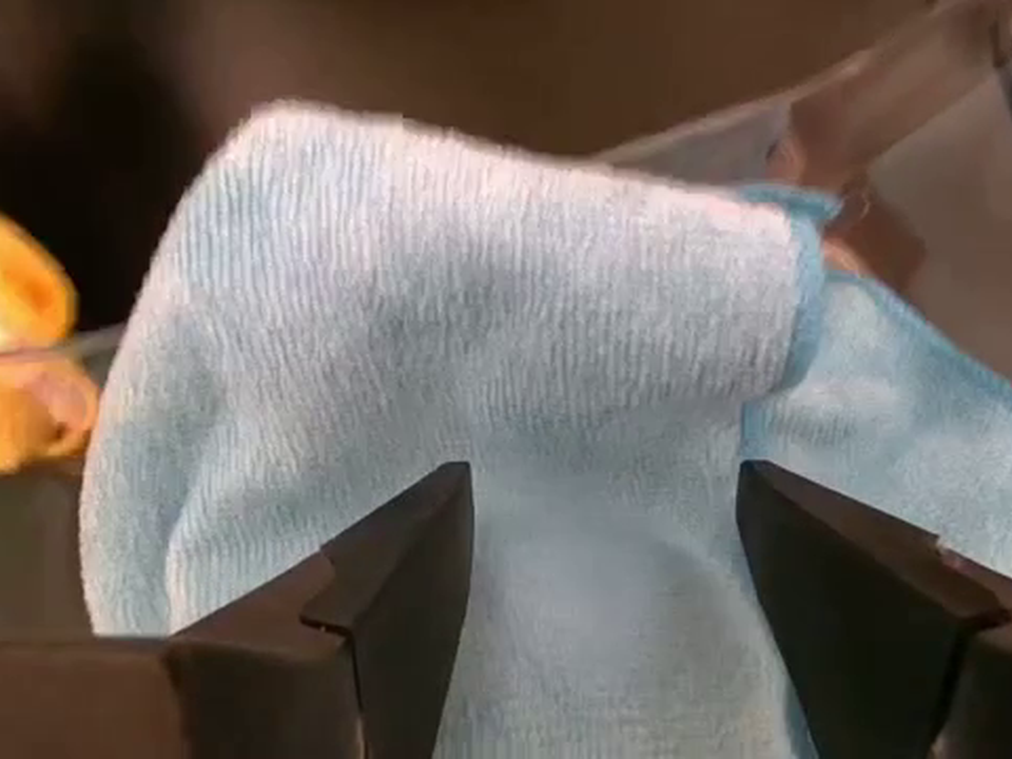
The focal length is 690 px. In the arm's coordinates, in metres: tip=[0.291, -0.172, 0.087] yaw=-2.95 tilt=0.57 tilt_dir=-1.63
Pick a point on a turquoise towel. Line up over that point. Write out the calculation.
Turquoise towel: at (494, 361)
Spot straight below the gripper: (606, 505)
Offset right in the image ≈ -0.018 m
Offset up in the image ≈ 0.021 m
Image right, in the arm's axes = (cos(yaw), sin(yaw)) = (cos(-2.95), sin(-2.95)) = (-0.982, -0.190)
Image up, in the arm's axes = (-sin(yaw), cos(yaw)) = (0.190, -0.982)
Move = offset right × image right + offset up × image up = -0.018 × (-0.982, -0.190) + 0.021 × (0.190, -0.982) = (0.022, -0.017) m
Goal = tip + move = (0.291, -0.172) + (0.022, -0.017) = (0.313, -0.189) m
Length of the move = √(0.022² + (-0.017)²) = 0.028 m
Lined up to begin with (within 0.02 m)? 0.028 ≥ 0.02, so no
